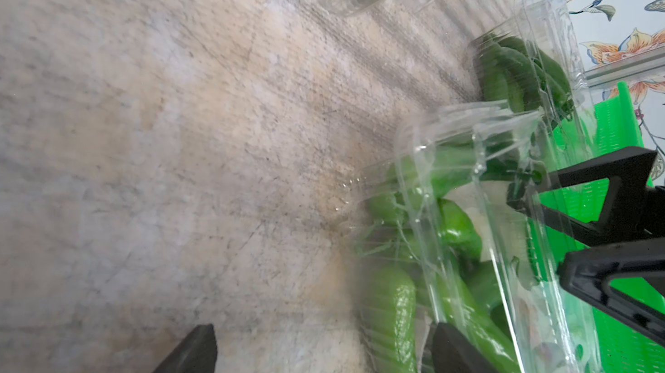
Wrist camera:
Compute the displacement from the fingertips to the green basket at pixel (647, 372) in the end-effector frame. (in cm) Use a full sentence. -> I'd say 30.6 cm to the right, 20.5 cm down and 11.6 cm forward.
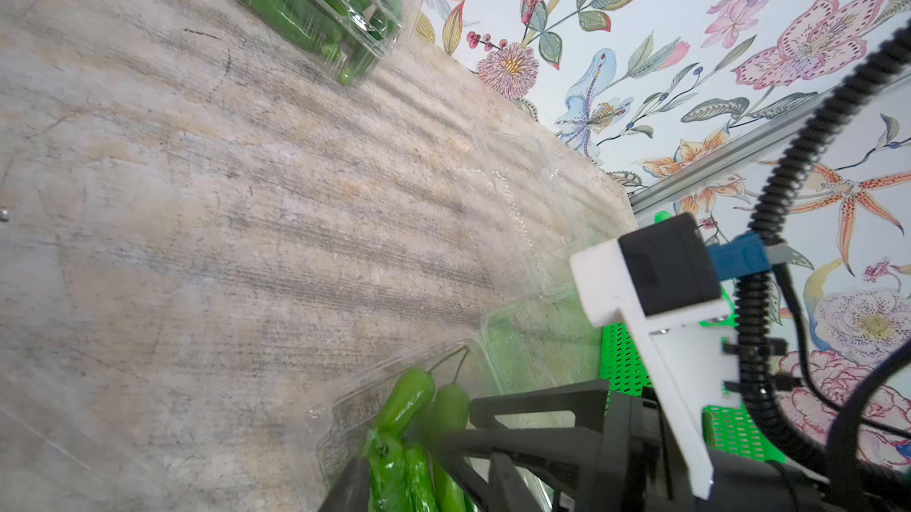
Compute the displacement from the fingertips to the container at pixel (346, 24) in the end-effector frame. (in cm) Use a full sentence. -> I'd say 6.7 cm to the left, 13.6 cm up and 26.4 cm forward.
